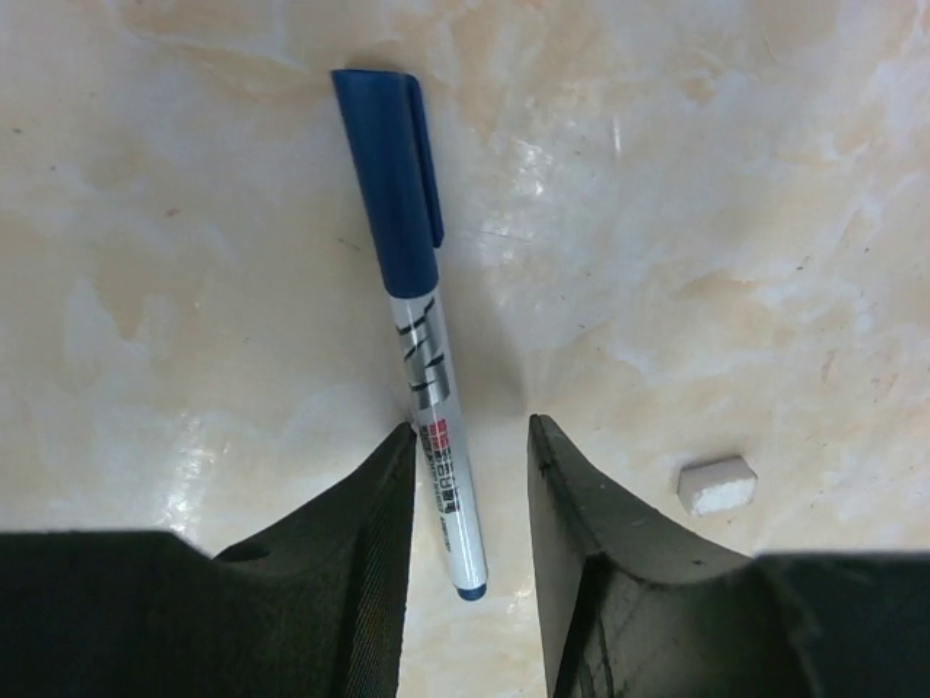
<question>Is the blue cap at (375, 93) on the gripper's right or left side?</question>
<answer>left</answer>
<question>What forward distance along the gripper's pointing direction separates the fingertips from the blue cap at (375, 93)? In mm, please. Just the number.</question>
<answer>18</answer>
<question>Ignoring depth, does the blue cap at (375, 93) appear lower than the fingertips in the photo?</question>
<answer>no</answer>
